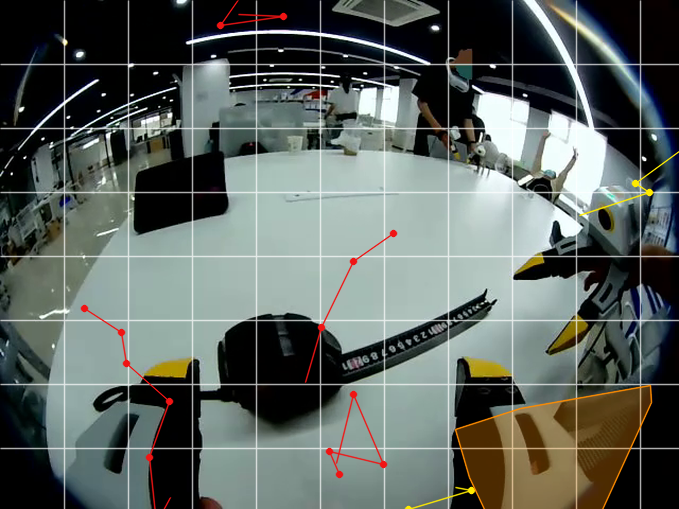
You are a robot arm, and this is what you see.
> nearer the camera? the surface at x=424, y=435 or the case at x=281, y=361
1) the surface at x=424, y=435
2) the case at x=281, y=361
2
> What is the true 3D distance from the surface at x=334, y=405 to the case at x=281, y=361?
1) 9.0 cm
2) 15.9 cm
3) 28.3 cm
1
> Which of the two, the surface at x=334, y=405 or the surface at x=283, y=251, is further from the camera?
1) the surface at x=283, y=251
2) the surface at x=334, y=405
1
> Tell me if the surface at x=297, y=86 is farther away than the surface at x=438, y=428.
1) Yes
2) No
1
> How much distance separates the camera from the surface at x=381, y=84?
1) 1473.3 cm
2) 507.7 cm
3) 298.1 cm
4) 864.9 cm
2
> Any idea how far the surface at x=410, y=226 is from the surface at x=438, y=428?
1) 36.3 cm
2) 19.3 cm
1
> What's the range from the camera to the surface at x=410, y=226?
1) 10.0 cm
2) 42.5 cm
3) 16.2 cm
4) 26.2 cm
2
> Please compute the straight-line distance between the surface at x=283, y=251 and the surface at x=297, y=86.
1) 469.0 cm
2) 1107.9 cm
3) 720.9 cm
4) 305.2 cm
3
